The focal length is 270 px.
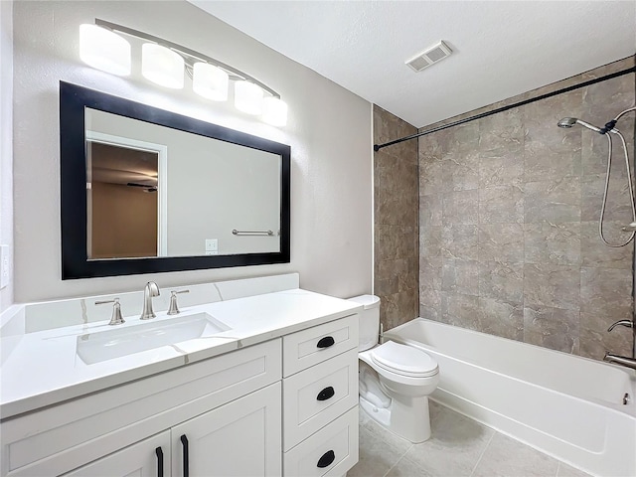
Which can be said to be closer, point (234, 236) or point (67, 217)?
point (67, 217)

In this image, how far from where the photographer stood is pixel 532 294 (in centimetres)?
207

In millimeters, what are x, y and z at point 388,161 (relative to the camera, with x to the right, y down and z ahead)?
(627, -690, 2385)

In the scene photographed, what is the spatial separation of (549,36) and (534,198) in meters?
1.07

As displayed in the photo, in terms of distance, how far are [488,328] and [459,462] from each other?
1177 millimetres

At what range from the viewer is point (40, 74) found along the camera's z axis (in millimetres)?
952

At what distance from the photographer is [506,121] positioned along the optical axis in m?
2.19

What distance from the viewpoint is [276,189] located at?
163 centimetres

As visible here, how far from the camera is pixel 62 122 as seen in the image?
98cm

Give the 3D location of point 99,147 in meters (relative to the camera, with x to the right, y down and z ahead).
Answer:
(-0.88, -0.37, 1.07)

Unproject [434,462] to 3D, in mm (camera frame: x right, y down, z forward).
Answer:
(639, 1227, 1458)

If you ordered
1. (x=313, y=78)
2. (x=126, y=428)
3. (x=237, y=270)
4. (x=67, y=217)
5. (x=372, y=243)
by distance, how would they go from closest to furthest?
1. (x=126, y=428)
2. (x=67, y=217)
3. (x=237, y=270)
4. (x=313, y=78)
5. (x=372, y=243)

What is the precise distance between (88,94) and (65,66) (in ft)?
0.38

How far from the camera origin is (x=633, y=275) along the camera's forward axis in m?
1.63

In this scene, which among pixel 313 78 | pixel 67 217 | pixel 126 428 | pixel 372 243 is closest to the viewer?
pixel 126 428

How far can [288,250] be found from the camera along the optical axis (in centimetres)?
166

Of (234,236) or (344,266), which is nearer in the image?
(234,236)

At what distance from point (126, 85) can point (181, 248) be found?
0.73m

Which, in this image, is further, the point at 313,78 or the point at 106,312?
the point at 313,78

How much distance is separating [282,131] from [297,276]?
0.91 meters

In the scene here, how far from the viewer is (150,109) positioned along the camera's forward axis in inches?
46.2

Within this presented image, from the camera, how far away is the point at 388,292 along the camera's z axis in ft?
7.79

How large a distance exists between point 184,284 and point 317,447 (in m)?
0.92
